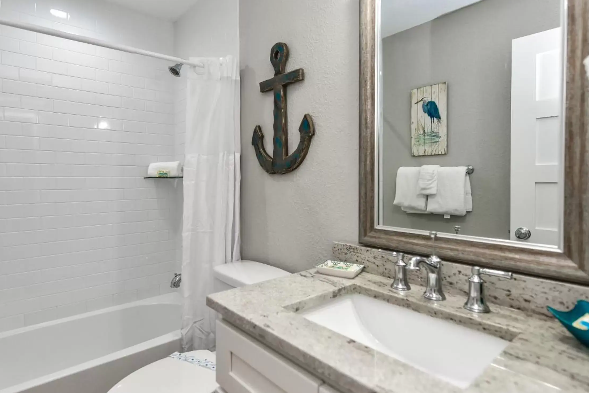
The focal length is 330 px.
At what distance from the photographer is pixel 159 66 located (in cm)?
238

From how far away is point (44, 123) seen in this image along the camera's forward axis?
191 cm

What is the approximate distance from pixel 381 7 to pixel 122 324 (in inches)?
92.9

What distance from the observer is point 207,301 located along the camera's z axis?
938 mm

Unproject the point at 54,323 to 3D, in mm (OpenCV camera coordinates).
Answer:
(-1477, 780, 1927)

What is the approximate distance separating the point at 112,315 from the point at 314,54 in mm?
2060

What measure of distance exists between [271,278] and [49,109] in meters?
1.75

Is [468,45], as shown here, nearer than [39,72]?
Yes

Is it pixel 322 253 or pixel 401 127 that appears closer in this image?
pixel 401 127

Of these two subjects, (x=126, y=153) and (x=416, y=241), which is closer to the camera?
(x=416, y=241)

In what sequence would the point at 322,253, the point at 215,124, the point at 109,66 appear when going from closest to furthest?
the point at 322,253 → the point at 215,124 → the point at 109,66

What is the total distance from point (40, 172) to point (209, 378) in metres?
1.61

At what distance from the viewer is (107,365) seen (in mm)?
1514

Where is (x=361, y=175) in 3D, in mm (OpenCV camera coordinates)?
(244, -80, 1258)

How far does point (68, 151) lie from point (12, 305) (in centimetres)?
98

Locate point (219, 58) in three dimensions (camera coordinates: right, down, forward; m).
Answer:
(-0.42, -0.76, 1.76)

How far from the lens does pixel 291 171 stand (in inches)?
61.2

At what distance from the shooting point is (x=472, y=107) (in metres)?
1.03

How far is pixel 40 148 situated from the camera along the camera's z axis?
6.24 ft

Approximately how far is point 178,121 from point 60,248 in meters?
1.18

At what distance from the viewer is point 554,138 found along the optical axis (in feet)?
2.88

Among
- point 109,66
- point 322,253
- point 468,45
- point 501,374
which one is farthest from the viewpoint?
point 109,66

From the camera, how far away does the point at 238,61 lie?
6.18 ft
